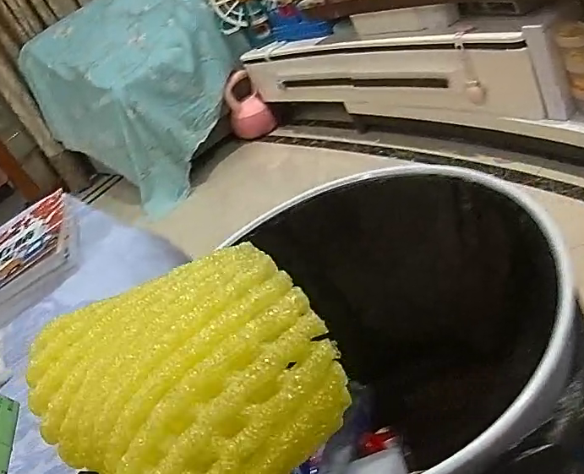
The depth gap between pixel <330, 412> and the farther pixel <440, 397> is 0.218m.
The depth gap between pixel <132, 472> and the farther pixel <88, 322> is 0.031m.
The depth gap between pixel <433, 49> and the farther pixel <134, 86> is 0.577m.
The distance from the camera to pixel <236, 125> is 1.971m.
